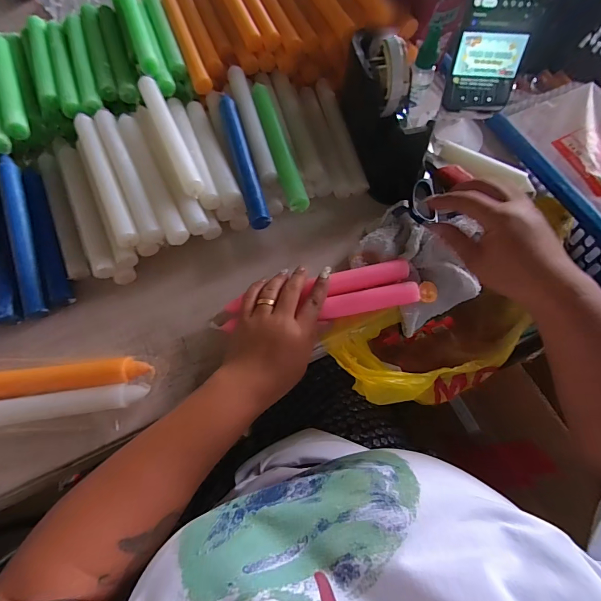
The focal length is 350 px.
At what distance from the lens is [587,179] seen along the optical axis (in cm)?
49.6

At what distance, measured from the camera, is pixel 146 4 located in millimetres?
513

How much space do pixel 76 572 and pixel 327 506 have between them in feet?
0.58

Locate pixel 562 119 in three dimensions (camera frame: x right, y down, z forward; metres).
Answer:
(0.401, -0.278, 0.536)

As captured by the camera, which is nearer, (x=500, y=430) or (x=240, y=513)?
(x=240, y=513)

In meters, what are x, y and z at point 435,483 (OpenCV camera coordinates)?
(0.093, 0.126, 0.241)

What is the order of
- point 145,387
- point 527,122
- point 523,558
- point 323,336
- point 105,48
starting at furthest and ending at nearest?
point 527,122 → point 105,48 → point 323,336 → point 145,387 → point 523,558

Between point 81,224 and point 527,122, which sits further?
point 527,122

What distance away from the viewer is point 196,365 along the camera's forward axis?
36.0 centimetres

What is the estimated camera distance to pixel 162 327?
1.237ft

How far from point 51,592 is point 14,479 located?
0.15 metres

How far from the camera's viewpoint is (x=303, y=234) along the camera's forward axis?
43.0 centimetres

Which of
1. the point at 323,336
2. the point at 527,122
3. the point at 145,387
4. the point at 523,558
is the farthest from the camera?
the point at 527,122

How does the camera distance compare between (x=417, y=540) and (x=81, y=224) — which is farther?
(x=81, y=224)

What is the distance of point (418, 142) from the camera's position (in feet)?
1.28

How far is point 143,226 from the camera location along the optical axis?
0.36m

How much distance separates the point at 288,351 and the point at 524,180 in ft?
1.19

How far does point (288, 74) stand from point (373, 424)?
1.649ft

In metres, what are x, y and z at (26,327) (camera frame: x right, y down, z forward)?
(-0.293, 0.029, 0.374)

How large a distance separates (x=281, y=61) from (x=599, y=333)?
477mm

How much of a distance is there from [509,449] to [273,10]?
706 mm

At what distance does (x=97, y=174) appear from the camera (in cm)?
38.9

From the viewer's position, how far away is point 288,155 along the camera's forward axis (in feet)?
1.31
